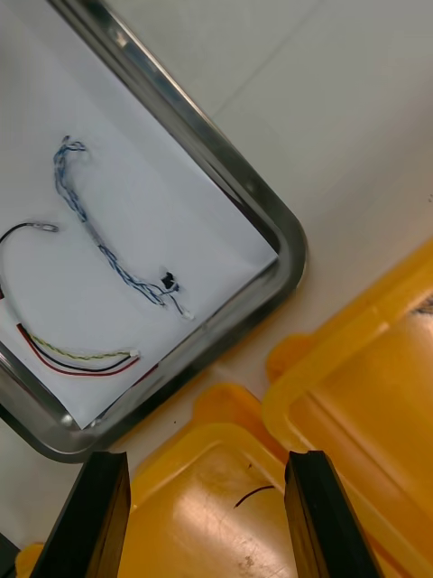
### Point (266, 296) vs point (191, 542): is the first one nearer the camera? Write 1 for yes and 0 for no.
1

### Point (168, 535) vs point (306, 105): is the first one nearer the camera? Write 1 for yes and 0 for no.
0

### Point (256, 477) vs point (98, 34): is the first one nearer the camera? Write 1 for yes and 0 for no.
0

### Quick one: depth of point (412, 77)?
I'd say 222 millimeters.

